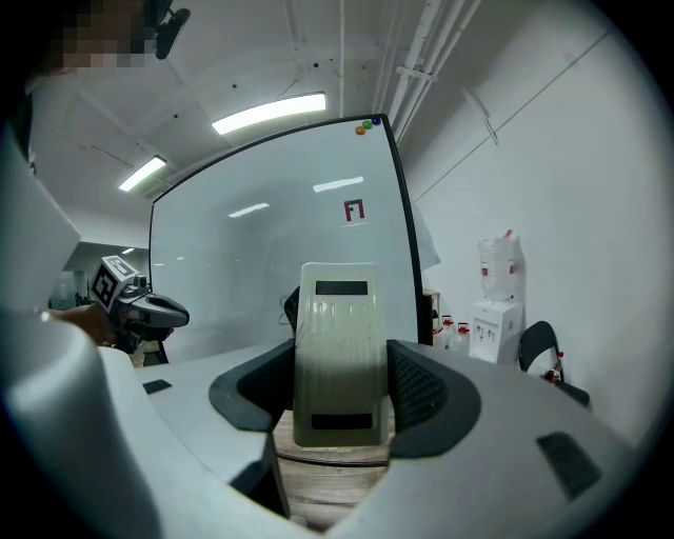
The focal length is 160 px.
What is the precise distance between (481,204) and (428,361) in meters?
1.771

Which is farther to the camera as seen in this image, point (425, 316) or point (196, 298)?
point (196, 298)

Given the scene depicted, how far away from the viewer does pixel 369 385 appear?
7.6cm

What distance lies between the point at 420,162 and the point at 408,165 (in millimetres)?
459

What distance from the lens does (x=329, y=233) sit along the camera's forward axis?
42.4 centimetres

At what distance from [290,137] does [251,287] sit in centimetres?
51.5

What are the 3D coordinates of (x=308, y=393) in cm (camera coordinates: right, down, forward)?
(-1.8, 7.2, 7.4)

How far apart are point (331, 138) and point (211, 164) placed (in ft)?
1.652

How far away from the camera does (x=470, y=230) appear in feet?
4.413

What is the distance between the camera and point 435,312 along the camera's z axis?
1.261 ft

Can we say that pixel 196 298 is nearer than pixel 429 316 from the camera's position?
No

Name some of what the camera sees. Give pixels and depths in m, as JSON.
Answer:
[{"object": "eraser", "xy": [338, 354], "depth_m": 0.081}]

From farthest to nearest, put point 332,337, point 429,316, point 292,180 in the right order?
point 292,180 → point 429,316 → point 332,337

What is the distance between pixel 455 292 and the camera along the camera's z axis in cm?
163.3

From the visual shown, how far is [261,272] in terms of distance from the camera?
443mm

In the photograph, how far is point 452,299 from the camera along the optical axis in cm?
168.0

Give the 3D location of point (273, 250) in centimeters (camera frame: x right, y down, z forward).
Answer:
(-19.7, -4.3, 44.0)

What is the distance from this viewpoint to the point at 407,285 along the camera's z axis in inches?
15.70
